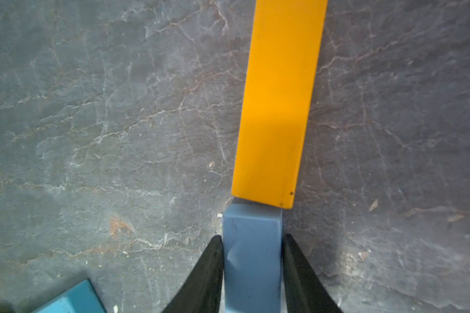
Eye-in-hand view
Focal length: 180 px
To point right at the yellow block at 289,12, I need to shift 0.5 inches to the right and 4.0 inches up.
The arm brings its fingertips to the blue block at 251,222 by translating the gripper 0.1 inches to the left, 0.8 inches up and 0.1 inches back.
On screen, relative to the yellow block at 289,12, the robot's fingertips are lower.
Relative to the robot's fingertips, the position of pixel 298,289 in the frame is lower.
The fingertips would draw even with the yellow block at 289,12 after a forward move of 1.0 inches.
